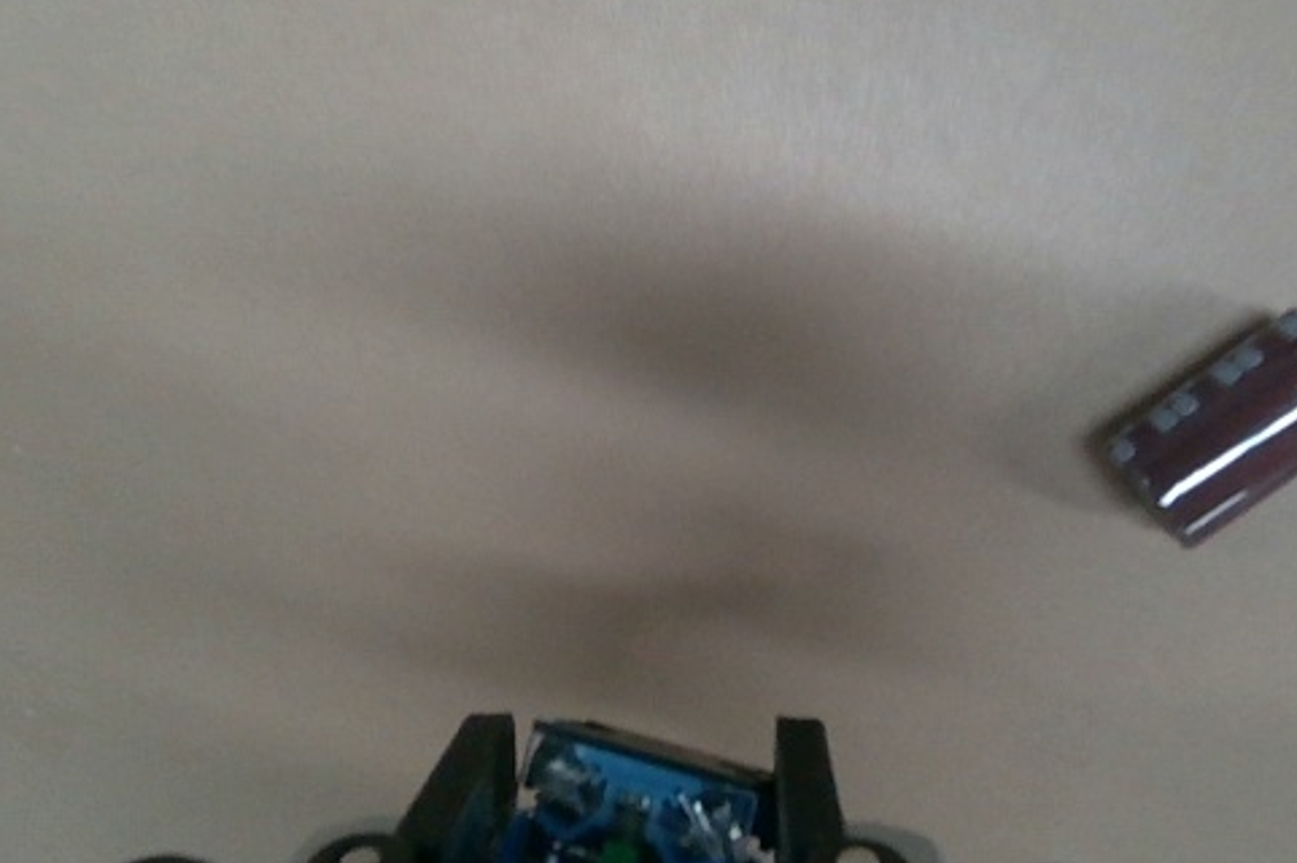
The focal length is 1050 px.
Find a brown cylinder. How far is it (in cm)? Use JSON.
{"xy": [1241, 427], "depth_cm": 21.9}
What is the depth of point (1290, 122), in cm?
23.0
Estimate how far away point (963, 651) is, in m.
0.26
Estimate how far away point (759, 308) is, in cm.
24.8
